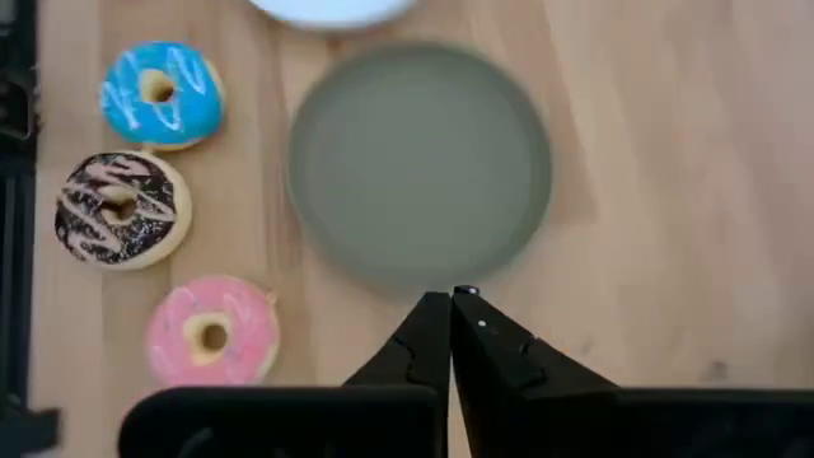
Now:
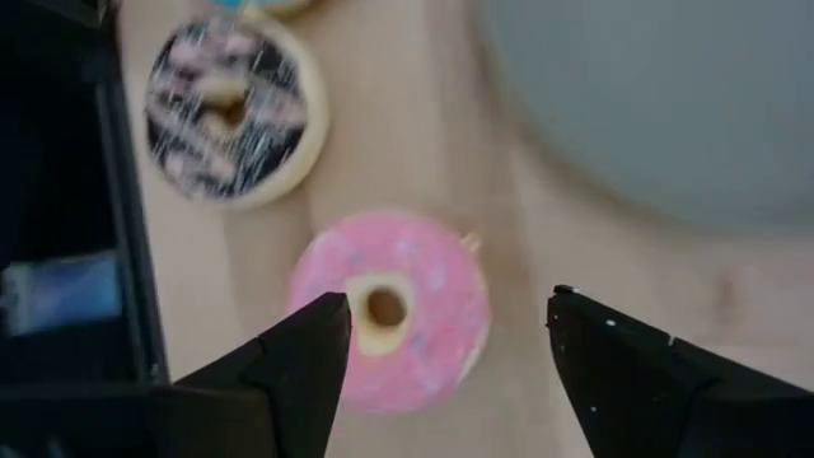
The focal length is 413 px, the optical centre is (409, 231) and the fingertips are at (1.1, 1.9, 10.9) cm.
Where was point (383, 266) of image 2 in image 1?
[214, 309]
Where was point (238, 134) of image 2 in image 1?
[127, 223]
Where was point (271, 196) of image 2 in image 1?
[145, 263]
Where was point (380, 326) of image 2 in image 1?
[209, 348]
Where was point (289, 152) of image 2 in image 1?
[161, 237]
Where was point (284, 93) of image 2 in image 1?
[163, 201]
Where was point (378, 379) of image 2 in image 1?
[201, 378]
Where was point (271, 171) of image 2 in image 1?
[147, 247]
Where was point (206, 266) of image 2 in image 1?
[84, 311]
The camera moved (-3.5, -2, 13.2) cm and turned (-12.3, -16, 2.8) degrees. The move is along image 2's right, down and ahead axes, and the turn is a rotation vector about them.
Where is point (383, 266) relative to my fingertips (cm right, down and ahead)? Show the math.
Match in image 1: (214, 309)
Lens distortion: small
Without the rotation = (214, 309) rotated by (12.3, 16, -2.8) degrees = (345, 222)
Parallax in y = 222 - 266 = -44 px
Pixels from centre = 222 - 231 = -9 px
Depth = (focal length * move down - pixels from centre * move ahead) / parallax = (413 * (-2) - (-9) * 13.2) / (-44) = (-826 - (-118.8)) / (-44) = -707.2 / (-44) = 16.1 cm
Right of the camera = (x - centre x) * depth / focal length = (383 - 409) * 16.1 / 413 = -1.0 cm
Down from the camera = (y - centre y) * depth / focal length = (266 - 231) * 16.1 / 413 = 1.4 cm
Offset = (right, down, depth) - fingertips = (-1.0, 1.4, 16.1) - (1.1, 1.9, 10.9) = (-2.1, -0.5, 5.2) cm
Between the fingers? no
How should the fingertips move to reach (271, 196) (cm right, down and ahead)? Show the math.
Match in image 1: (145, 263)
Lens distortion: small, but the point shifts too little to triangulate reliably
Depth ≈ 17.5 cm
Right of the camera = (x - centre x) * depth / focal length = (271 - 409) * 17.5 / 413 = -5.8 cm
Down from the camera = (y - centre y) * depth / focal length = (196 - 231) * 17.5 / 413 = -1.5 cm
Offset = (right, down, depth) - fingertips = (-5.8, -1.5, 17.5) - (1.1, 1.9, 10.9) = (-6.9, -3.4, 6.6) cm
Between the fingers? no
